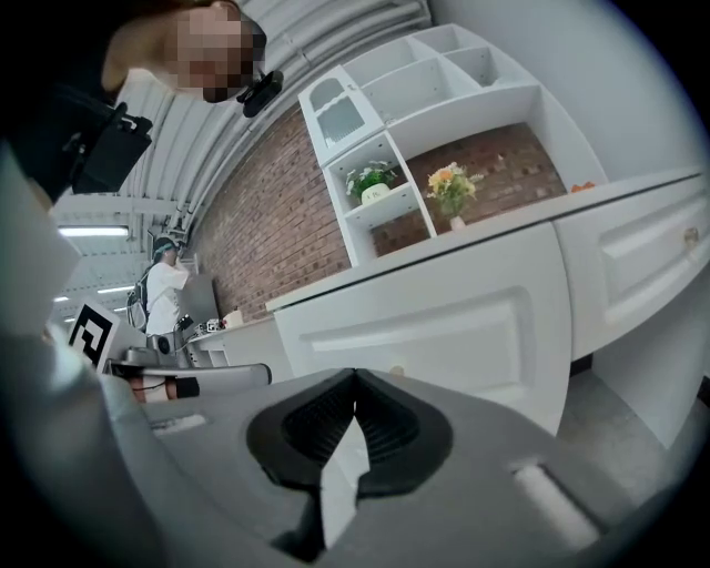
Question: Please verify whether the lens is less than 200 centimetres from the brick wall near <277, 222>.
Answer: yes

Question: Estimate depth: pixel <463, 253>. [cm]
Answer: 13.1 centimetres

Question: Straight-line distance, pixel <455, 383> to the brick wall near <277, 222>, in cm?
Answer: 138.2 centimetres

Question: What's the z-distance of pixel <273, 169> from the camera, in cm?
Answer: 116.2 centimetres

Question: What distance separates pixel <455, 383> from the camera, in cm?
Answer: 14.9 centimetres

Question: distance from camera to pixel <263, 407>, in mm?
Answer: 54 millimetres

